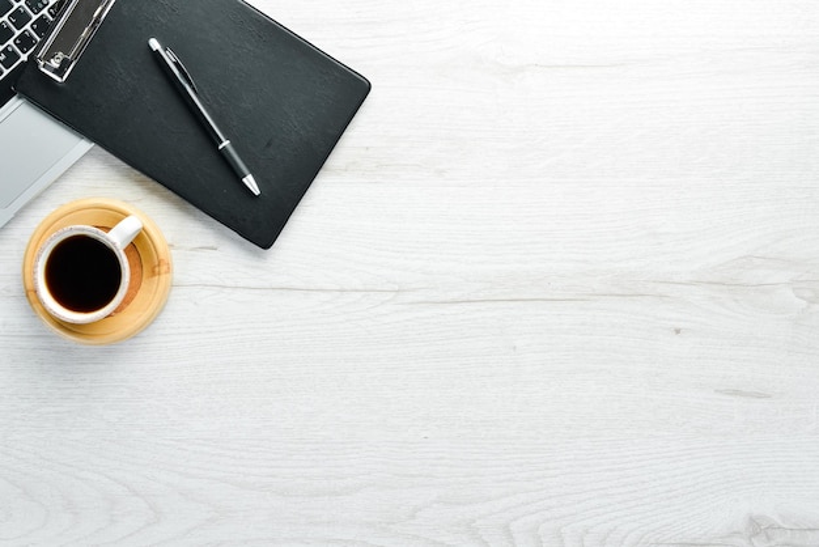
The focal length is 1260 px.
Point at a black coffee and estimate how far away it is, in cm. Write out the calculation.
Pixel: (83, 274)
Edges: (62, 241), (104, 306)
Apparent span = sqrt((104 - 62)^2 + (306 - 241)^2) = 77 px
True span ≈ 5.6 cm
Distance from the camera = focal length * true span / apparent span = 1260 * 5.6 / 77 = 91.6 cm
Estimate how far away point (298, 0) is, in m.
0.96
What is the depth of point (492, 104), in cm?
97.9
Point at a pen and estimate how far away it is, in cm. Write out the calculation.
Pixel: (202, 111)
Edges: (153, 38), (258, 194)
Apparent span = sqrt((258 - 153)^2 + (194 - 38)^2) = 188 px
True span ≈ 13.9 cm
Distance from the camera = focal length * true span / apparent span = 1260 * 13.9 / 188 = 93.2 cm
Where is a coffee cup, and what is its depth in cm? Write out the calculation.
Pixel: (84, 271)
Edges: (46, 310), (136, 217)
Apparent span = sqrt((136 - 46)^2 + (310 - 217)^2) = 129 px
True span ≈ 9.3 cm
Distance from the camera = focal length * true span / apparent span = 1260 * 9.3 / 129 = 90.8 cm
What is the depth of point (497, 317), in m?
0.98
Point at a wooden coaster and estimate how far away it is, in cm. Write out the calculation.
Pixel: (139, 261)
Edges: (68, 203), (143, 329)
Apparent span = sqrt((143 - 68)^2 + (329 - 203)^2) = 147 px
True span ≈ 10.8 cm
Distance from the camera = focal length * true span / apparent span = 1260 * 10.8 / 147 = 92.6 cm
